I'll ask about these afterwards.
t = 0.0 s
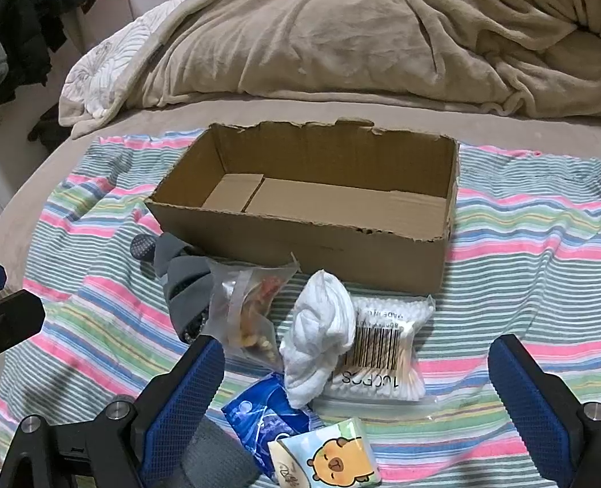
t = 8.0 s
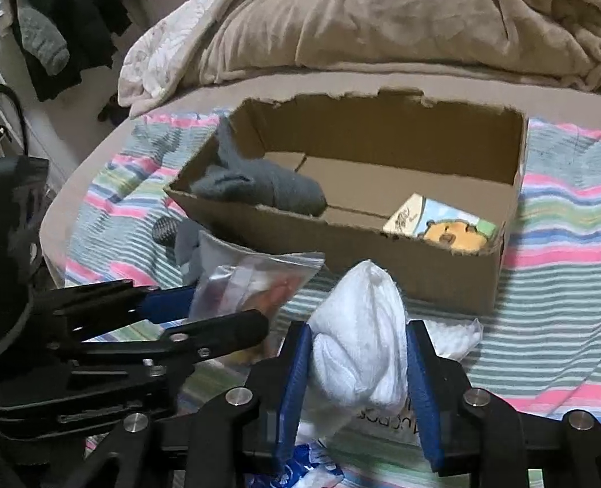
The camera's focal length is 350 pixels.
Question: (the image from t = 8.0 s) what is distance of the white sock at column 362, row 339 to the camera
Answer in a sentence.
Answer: It's roughly 10.1 cm from the lens.

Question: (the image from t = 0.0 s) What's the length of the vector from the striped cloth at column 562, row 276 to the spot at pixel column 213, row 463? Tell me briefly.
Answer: Estimated: 31.6 cm.

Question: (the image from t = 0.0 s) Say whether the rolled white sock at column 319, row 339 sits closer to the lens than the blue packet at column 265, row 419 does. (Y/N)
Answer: Y

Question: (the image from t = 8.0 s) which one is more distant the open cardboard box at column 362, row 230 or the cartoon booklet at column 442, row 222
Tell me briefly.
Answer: Farther: the cartoon booklet

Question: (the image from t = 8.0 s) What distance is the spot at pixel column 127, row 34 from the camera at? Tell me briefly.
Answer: Maybe 142.3 cm.

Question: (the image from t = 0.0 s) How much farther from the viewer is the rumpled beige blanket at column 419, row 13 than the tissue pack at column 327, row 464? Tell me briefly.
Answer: 24.1 cm more distance.

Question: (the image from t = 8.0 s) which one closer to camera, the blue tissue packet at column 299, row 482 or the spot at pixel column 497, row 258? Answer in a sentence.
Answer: It's the spot at pixel column 497, row 258.

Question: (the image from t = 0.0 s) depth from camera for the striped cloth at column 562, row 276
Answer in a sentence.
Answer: That's 23.8 cm.

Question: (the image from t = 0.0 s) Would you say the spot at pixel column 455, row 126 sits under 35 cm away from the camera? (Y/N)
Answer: N

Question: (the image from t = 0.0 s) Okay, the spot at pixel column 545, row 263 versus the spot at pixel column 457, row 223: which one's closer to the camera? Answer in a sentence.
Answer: The spot at pixel column 545, row 263 is nearer.

